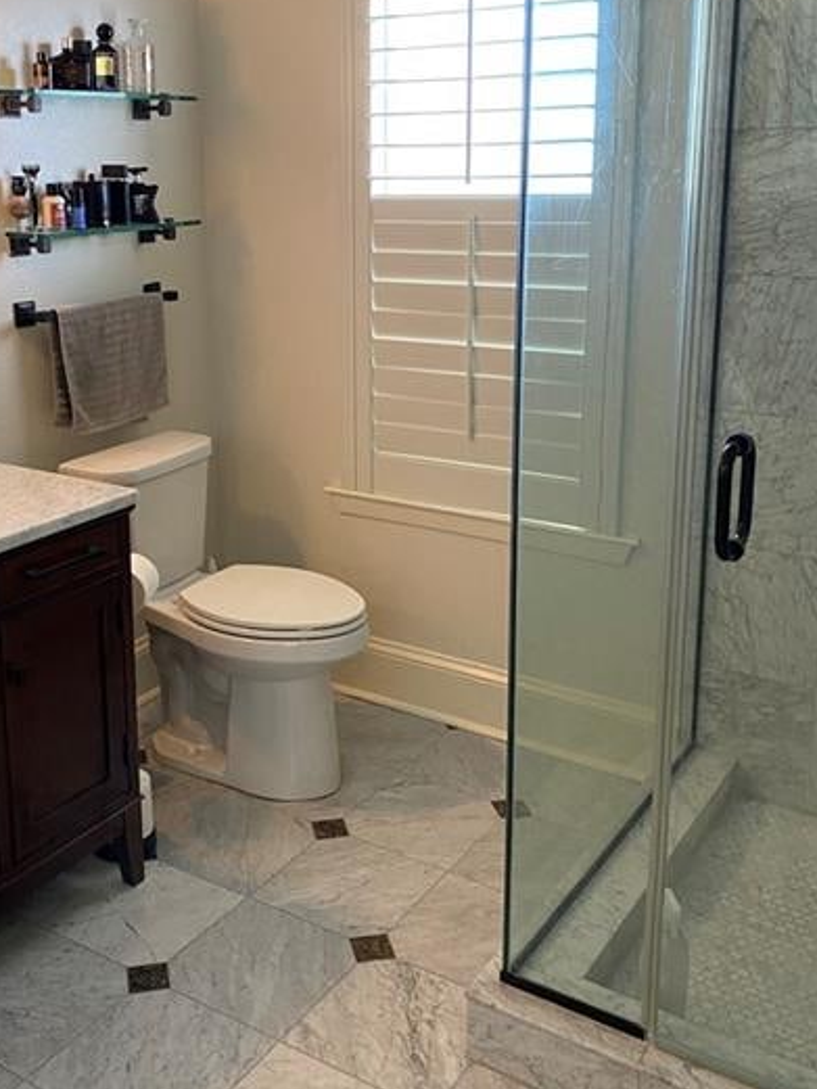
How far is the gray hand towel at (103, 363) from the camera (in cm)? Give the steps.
Edges: (110, 300), (110, 432)
Physical span ≈ 33.7 cm
Apparent span = 432 - 300 = 132 px
Focal length ≈ 1250 px
Distance = focal length * physical span / apparent span = 1250 * 33.7 / 132 = 319.1 cm
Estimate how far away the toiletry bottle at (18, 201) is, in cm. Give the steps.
Edges: (17, 173), (23, 228)
Physical span ≈ 13.1 cm
Apparent span = sqrt((23 - 17)^2 + (228 - 173)^2) = 55 px
Distance = focal length * physical span / apparent span = 1250 * 13.1 / 55 = 297.7 cm
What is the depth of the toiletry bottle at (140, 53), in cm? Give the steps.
Edges: (141, 19), (141, 96)
Physical span ≈ 20.1 cm
Apparent span = 96 - 19 = 77 px
Distance = focal length * physical span / apparent span = 1250 * 20.1 / 77 = 326.3 cm
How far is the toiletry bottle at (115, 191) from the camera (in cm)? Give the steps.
Edges: (115, 164), (116, 226)
Physical span ≈ 16.1 cm
Apparent span = sqrt((116 - 115)^2 + (226 - 164)^2) = 62 px
Distance = focal length * physical span / apparent span = 1250 * 16.1 / 62 = 324.6 cm
